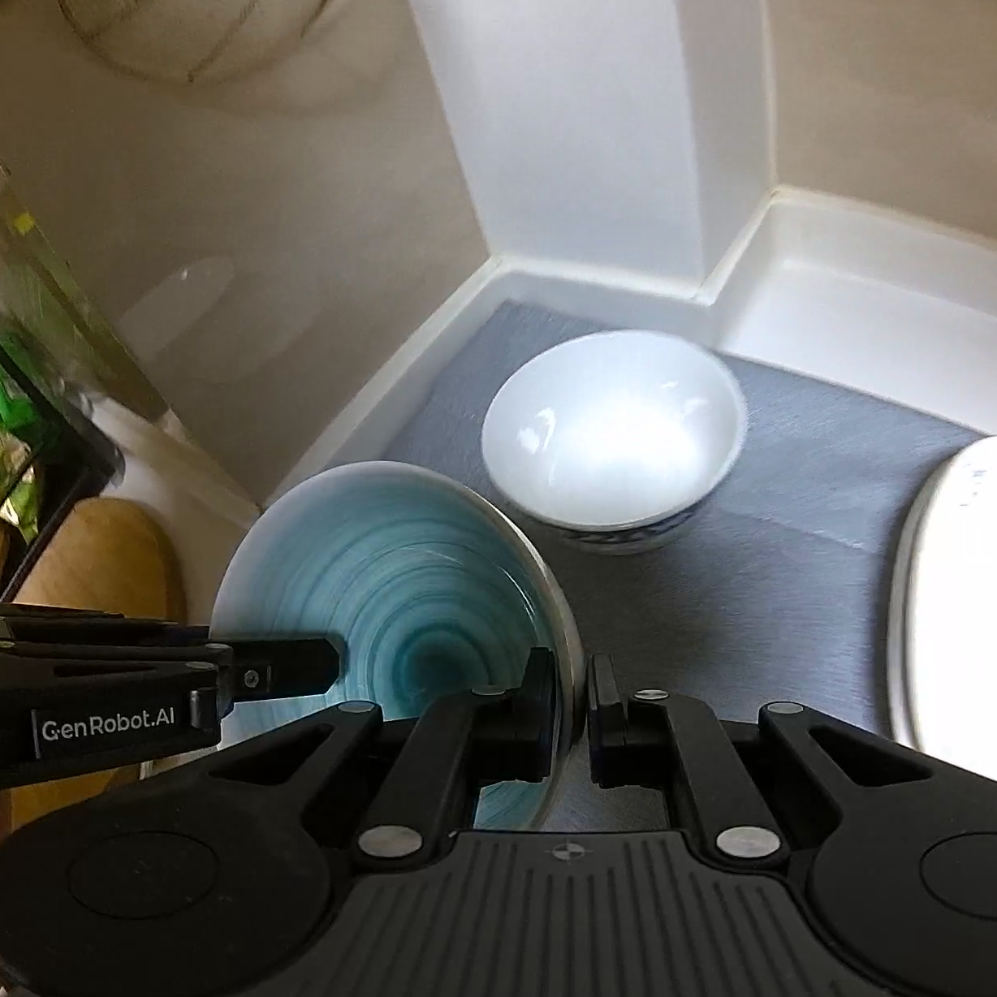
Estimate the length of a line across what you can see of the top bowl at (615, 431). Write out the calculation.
True size ≈ 12.1 cm
Edge pixels: (482, 451), (745, 412)
Apparent size = √((745 - 482)² + (451 - 412)²) = 266 px
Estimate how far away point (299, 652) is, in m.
0.152
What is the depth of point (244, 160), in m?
0.206
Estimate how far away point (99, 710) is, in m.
0.096
